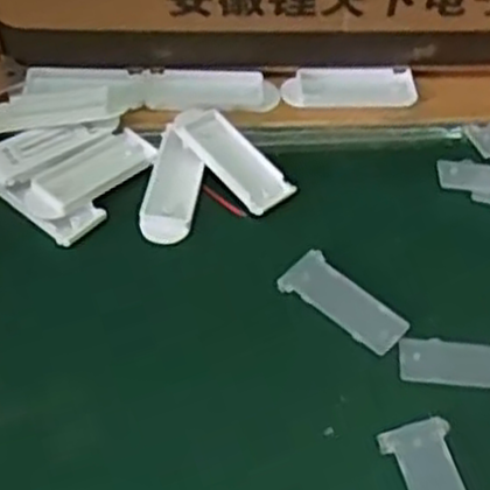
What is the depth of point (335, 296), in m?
0.325
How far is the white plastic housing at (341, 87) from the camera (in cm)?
39.1
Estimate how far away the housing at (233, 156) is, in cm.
36.2
